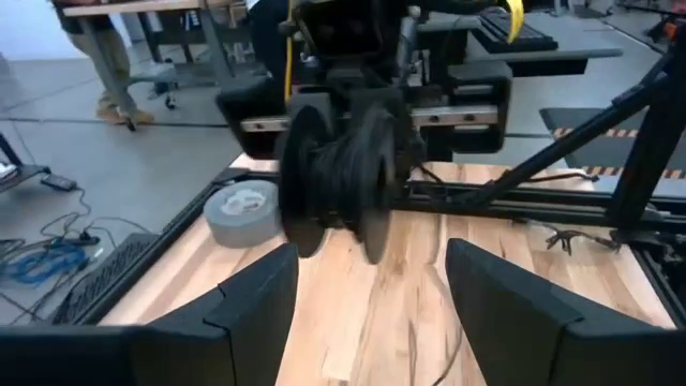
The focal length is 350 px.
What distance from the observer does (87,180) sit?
2348mm

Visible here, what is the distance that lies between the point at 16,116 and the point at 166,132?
5.927 ft

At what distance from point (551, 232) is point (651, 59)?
4.375 m

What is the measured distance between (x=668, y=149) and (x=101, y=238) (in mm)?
2217

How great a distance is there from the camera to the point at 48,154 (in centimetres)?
271.4

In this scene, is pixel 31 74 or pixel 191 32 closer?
pixel 191 32

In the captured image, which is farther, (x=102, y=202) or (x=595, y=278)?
(x=102, y=202)

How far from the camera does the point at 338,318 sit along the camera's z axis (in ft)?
1.483

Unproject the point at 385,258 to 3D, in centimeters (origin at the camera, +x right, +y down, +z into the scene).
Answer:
(6.1, 9.6, 53.3)

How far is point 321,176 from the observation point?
0.475ft

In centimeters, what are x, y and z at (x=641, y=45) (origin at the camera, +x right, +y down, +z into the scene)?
(343.8, -175.1, 399.4)

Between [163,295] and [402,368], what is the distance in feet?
1.161

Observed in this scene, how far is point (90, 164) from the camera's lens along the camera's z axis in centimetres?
253.9

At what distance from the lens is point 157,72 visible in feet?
10.092

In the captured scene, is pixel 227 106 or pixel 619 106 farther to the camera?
pixel 619 106

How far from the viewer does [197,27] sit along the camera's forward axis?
3066mm

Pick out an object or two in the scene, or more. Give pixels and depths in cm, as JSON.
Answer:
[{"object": "spool", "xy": [341, 176], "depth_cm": 14.1}]

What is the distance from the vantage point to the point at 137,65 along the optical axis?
324.4 centimetres
